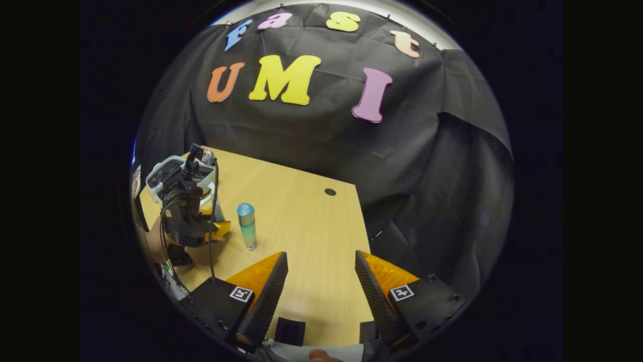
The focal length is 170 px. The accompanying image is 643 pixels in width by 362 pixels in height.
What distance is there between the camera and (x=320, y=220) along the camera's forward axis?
1.697 ft

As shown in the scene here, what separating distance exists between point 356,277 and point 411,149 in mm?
712

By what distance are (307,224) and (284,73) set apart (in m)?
0.764

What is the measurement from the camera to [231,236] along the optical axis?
36.6cm

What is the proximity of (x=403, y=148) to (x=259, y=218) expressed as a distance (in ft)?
2.420

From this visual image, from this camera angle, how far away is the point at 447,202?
566 mm

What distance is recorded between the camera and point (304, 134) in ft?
2.350

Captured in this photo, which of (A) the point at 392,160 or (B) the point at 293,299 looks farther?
(A) the point at 392,160

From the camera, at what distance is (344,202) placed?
2.117 feet

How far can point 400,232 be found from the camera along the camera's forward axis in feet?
2.710

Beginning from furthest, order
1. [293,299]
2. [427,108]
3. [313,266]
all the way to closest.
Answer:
[427,108] → [313,266] → [293,299]

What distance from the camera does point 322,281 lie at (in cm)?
31.7

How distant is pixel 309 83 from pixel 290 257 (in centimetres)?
77.0

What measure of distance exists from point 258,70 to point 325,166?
0.705 m

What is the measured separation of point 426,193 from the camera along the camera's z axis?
2.317ft

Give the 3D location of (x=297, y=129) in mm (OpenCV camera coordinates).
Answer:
(-122, -292, 704)

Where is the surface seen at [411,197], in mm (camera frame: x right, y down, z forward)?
(512, 92, 811)

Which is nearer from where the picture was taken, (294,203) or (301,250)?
(301,250)

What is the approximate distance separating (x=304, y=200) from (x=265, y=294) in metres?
0.523

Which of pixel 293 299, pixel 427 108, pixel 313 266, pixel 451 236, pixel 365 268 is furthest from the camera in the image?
pixel 427 108

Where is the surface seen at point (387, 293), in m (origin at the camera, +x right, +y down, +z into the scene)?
(0.041, 0.079, 0.070)

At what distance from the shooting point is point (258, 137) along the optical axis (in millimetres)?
741

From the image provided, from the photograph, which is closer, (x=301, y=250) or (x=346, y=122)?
(x=301, y=250)
